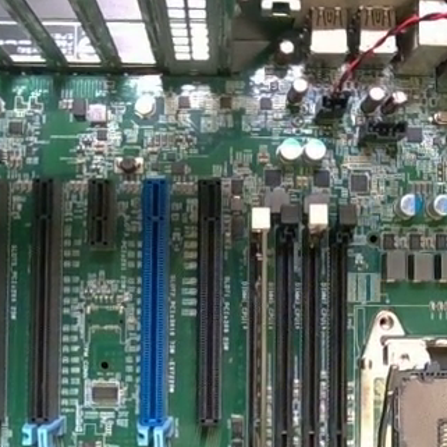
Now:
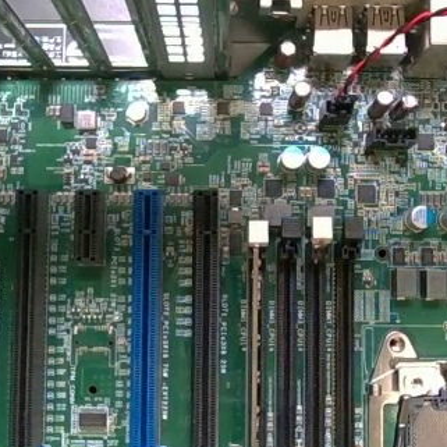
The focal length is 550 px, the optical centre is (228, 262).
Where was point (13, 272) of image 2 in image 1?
[29, 255]
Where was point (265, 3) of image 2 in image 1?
[266, 5]
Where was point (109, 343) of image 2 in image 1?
[119, 321]
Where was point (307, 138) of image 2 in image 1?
[304, 131]
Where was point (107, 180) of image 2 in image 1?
[118, 169]
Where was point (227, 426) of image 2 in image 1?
[230, 398]
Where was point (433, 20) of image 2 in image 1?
[421, 23]
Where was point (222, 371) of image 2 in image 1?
[224, 347]
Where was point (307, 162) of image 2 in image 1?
[304, 153]
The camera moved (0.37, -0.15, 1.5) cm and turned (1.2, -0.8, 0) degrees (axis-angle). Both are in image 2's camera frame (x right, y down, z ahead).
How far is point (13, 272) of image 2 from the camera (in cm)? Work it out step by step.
Match in image 1: (29, 255)
Lens distortion: small
With the camera's turn undone = (29, 255) rotated by (-1.2, 0.8, 0) degrees = (38, 267)
Shift in x = 38 - 13 = 25 px
Pixels from centre = 38 - 228 = -190 px
Depth = (focal length * move right - pixels from centre * move ahead) / shift = (550 * 0.37 - (-190) * 1.5) / 25 = (203.5 - (-285)) / 25 = 488.5 / 25 = 19.5 cm
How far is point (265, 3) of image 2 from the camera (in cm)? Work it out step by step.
Match in image 1: (266, 5)
Lens distortion: small
With the camera's turn undone = (266, 5) rotated by (-1.2, 0.8, 0) degrees = (273, 19)
Shift in y = 19 - 3 = 16 px
Pixels from centre = 19 - 262 = -243 px
Depth = (focal length * move down - pixels from centre * move ahead) / shift = (550 * (-0.15) - (-243) * 1.5) / 16 = (-82.5 - (-364.5)) / 16 = 282 / 16 = 17.6 cm
